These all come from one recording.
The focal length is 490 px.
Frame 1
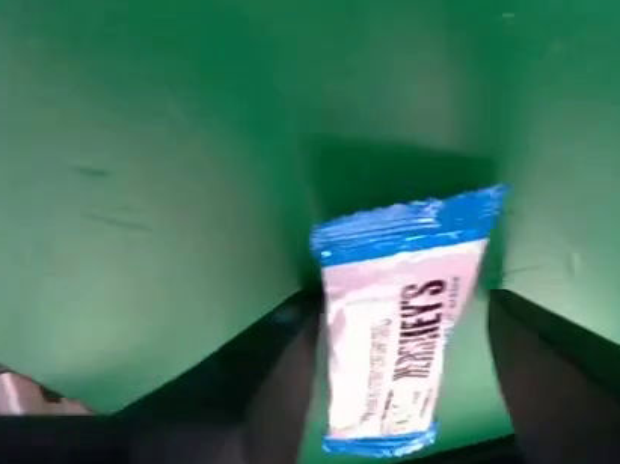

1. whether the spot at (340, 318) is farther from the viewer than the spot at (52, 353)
nope
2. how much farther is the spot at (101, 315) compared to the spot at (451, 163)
1.4 inches
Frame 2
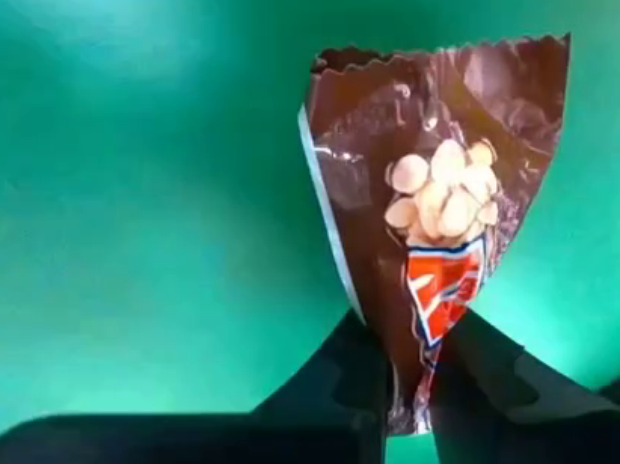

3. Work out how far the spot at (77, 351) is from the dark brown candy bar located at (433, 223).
3.5 inches
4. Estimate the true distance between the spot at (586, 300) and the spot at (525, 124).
3.8 inches
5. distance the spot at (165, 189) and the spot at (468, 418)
2.7 inches
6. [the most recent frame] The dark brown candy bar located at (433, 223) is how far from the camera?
2.7 inches
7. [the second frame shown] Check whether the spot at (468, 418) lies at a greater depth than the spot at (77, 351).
nope
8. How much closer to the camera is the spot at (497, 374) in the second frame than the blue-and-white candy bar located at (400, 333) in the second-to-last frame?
1.4 inches
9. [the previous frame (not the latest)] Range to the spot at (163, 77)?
2.9 inches
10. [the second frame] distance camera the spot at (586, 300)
5.6 inches
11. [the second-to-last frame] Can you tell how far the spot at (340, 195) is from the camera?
3.4 inches
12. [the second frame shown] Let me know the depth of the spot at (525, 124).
2.7 inches
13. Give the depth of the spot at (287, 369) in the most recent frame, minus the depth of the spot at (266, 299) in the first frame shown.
1.0 inches
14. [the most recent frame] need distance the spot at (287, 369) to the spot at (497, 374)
3.0 inches
